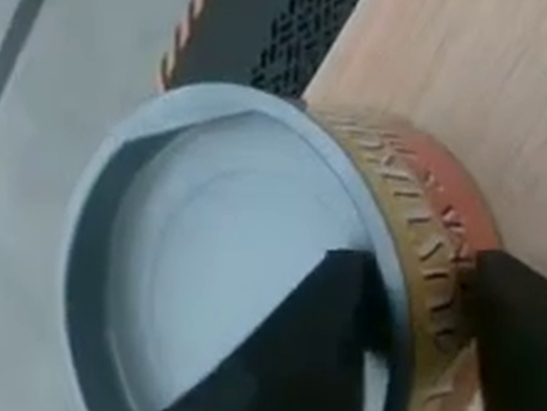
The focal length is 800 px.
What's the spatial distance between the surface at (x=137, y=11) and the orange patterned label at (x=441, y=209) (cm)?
148.3 cm.
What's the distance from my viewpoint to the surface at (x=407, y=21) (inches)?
4.9 in.
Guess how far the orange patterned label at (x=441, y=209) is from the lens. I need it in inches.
4.1 in.
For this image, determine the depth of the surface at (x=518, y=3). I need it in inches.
4.4 in.
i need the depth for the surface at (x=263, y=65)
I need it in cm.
66.5 cm.
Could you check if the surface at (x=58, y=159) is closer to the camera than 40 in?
No.
